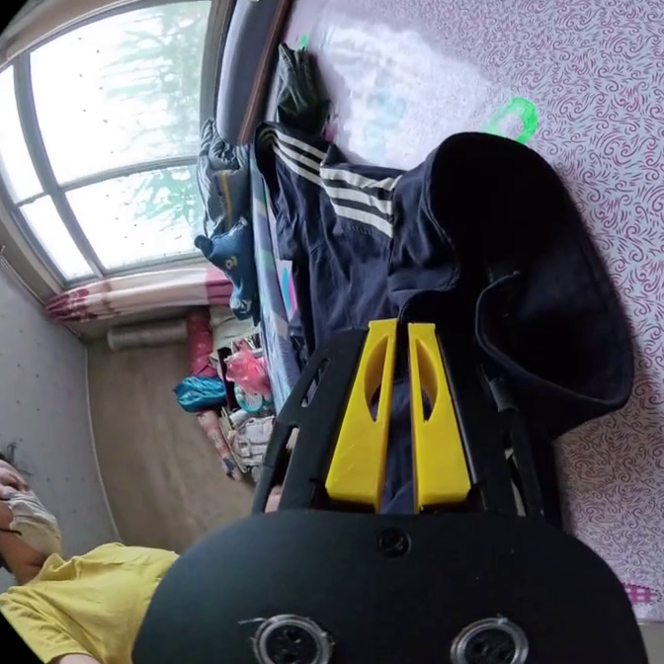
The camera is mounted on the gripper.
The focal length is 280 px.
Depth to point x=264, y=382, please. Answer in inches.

~73.7 in.

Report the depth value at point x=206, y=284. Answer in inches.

~102.9 in.

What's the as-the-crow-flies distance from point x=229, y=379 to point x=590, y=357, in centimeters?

~204.6 cm.

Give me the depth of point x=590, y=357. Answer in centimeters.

~11.0 cm.

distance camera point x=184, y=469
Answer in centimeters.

~277.9 cm.

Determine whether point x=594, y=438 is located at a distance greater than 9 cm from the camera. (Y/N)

Y.

